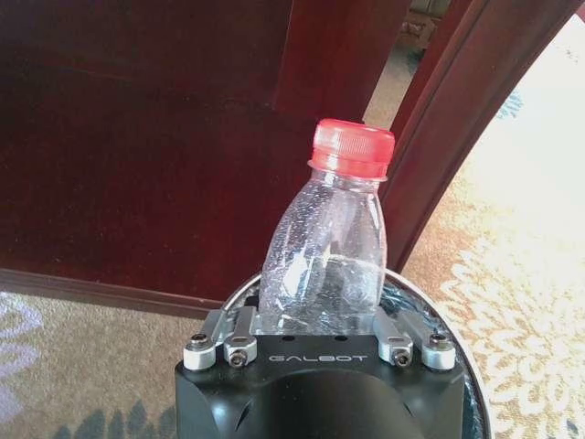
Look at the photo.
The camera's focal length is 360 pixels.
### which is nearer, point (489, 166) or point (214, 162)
point (214, 162)

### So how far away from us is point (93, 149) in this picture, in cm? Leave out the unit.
59.5

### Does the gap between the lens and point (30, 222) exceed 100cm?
No

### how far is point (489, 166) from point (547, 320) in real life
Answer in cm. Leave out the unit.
36.8

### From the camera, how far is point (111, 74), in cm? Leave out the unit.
68.9

